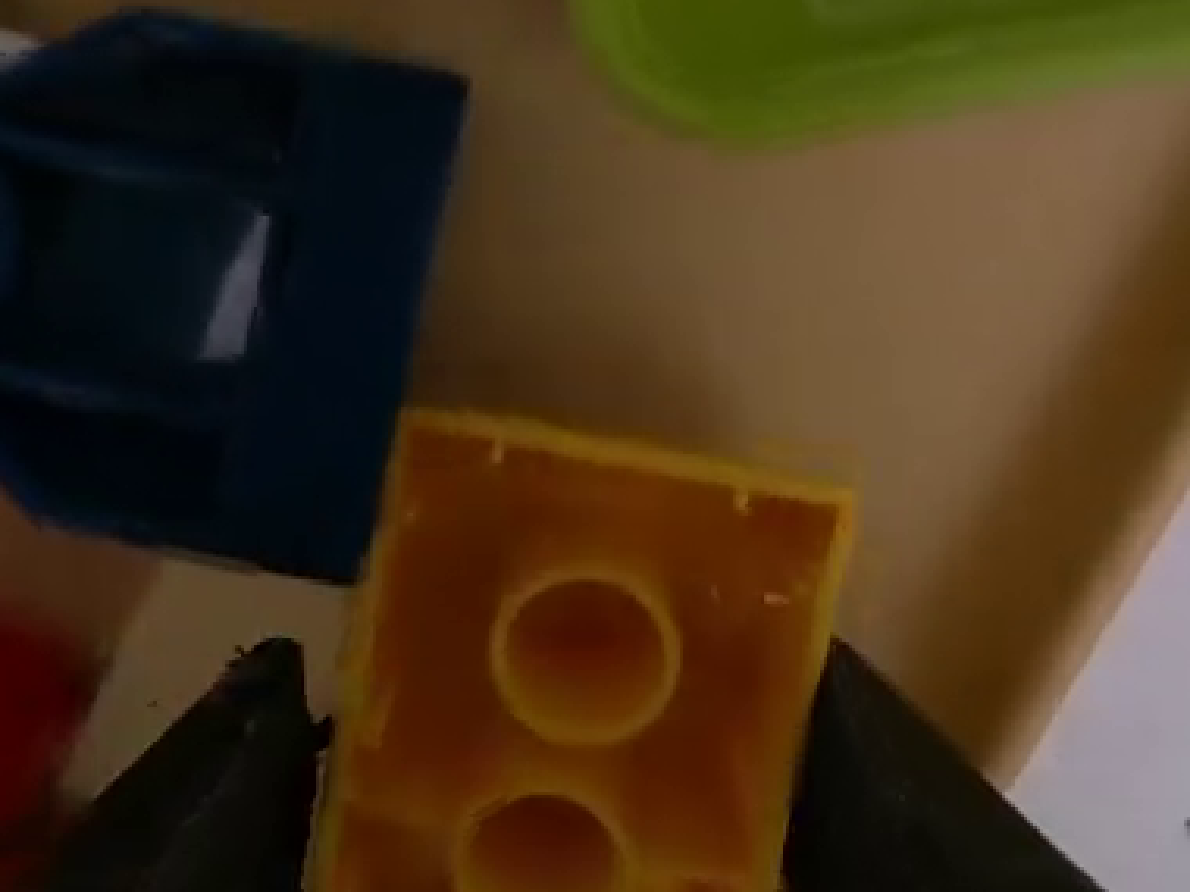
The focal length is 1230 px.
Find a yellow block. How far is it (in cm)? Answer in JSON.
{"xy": [696, 821], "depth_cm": 8.3}
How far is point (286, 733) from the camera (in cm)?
8.4
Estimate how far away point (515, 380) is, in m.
0.104
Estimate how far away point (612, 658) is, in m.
0.082
